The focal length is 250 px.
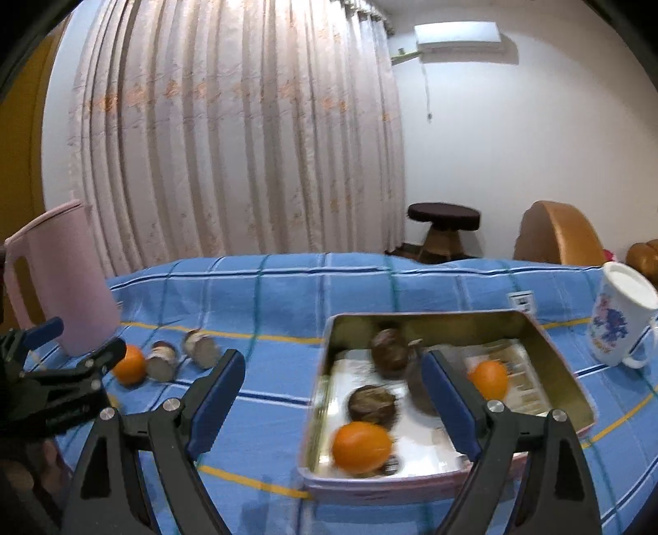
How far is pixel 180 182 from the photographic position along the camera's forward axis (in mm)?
806

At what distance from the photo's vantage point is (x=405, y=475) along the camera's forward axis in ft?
0.409

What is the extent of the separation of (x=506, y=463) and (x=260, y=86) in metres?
1.418

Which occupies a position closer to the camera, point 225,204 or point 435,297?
point 435,297

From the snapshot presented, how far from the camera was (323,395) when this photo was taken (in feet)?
0.569

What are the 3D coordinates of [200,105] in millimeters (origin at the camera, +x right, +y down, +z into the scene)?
(-562, -757, 771)

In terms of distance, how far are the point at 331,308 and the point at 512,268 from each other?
23.1cm

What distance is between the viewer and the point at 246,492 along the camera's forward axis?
0.379ft

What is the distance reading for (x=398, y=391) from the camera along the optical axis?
0.193m

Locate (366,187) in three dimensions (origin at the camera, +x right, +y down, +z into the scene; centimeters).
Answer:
(27.2, -74.4, 186.1)

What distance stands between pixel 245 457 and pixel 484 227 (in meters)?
2.490

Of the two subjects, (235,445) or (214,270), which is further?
(214,270)

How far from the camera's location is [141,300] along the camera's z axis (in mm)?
322

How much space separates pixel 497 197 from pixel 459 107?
896 mm

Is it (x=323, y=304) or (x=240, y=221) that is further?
(x=240, y=221)

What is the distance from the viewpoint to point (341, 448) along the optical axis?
0.413 feet

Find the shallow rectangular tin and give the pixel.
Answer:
(572, 371)

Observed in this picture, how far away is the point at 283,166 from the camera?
1184 millimetres
